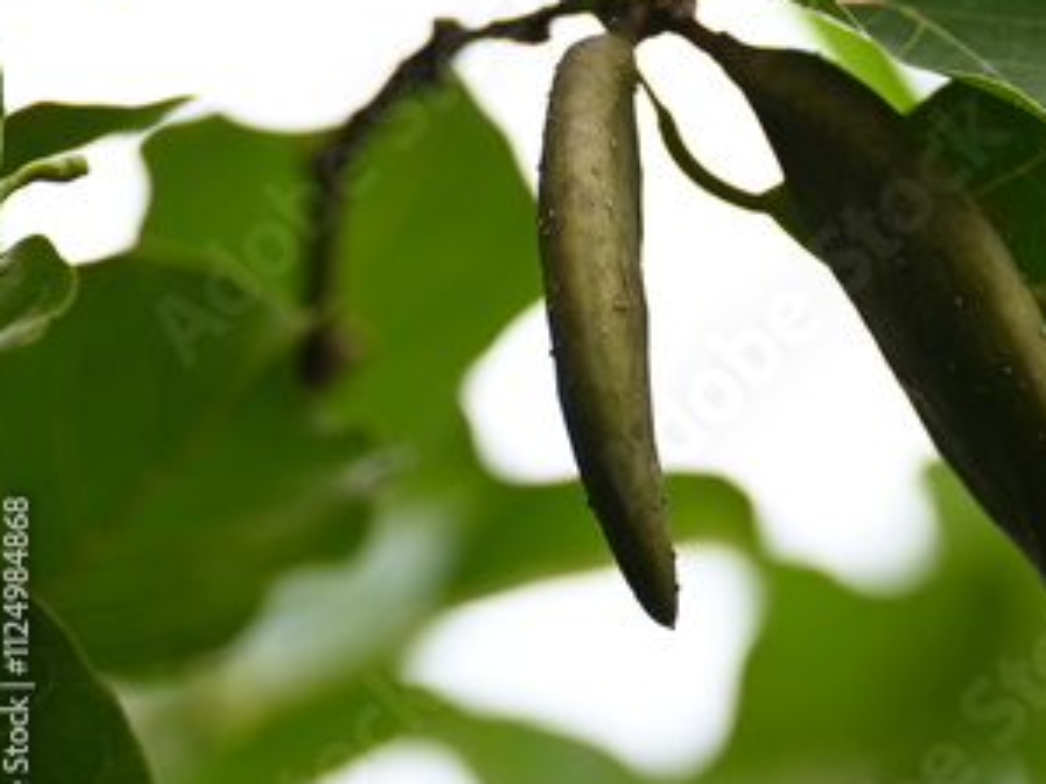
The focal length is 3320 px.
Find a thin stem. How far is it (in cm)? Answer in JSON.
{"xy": [697, 166], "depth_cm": 53.5}
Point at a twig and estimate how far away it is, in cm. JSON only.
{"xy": [351, 148], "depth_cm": 60.6}
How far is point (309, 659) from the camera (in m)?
0.77
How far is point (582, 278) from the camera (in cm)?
44.0
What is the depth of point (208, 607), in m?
0.66
